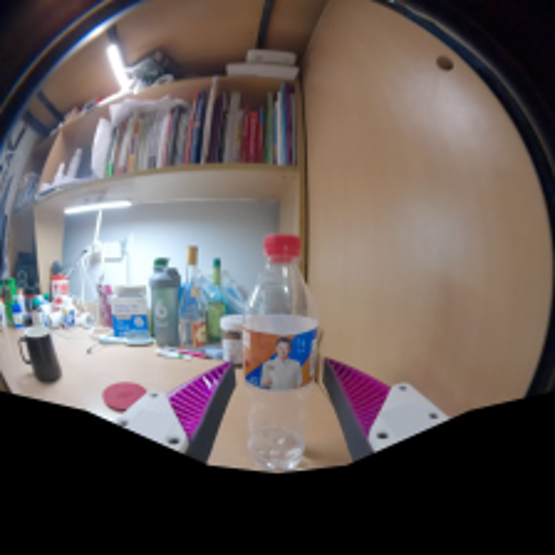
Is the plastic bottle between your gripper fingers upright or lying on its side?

The bottle is standing upright.

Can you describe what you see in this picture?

A clear plastic bottle with a red cap stands between your gripper fingers at a wooden desk, with a mug, assorted bottles and a shelf of books behind it.

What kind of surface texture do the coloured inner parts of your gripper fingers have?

They have a ribbed texture made of parallel ridges.

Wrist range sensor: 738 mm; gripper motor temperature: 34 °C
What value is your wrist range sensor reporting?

738 mm

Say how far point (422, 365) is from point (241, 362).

~40 cm

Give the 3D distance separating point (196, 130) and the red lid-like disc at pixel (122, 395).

~64 cm

